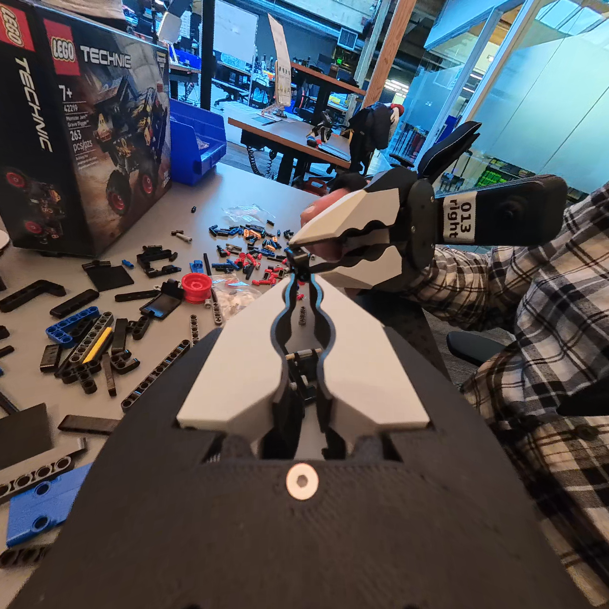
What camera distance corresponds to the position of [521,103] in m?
2.62

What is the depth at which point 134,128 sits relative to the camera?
307mm

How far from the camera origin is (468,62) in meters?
3.88

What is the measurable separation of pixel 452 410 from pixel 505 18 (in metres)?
6.11

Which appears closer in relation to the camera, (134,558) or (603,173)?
(134,558)

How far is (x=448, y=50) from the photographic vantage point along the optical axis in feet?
16.38

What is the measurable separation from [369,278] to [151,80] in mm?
391

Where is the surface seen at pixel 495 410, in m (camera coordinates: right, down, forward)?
(0.208, 0.115, 0.278)

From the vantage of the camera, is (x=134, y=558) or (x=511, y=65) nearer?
(x=134, y=558)

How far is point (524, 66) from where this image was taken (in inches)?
105.68

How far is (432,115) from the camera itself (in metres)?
4.68

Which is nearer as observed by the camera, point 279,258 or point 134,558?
point 134,558

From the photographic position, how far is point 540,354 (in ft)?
0.82

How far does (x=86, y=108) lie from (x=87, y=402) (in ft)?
0.82

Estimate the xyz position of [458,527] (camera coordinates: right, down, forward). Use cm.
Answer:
(2.6, 3.8, 4.3)

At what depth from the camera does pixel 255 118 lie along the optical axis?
1728 millimetres

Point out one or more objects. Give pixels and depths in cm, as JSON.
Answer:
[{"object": "table", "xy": [204, 197], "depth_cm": 48.2}, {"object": "red wheel", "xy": [196, 287], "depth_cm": 27.8}, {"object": "printed box", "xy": [82, 132], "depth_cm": 22.6}]

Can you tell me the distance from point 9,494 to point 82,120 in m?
0.28
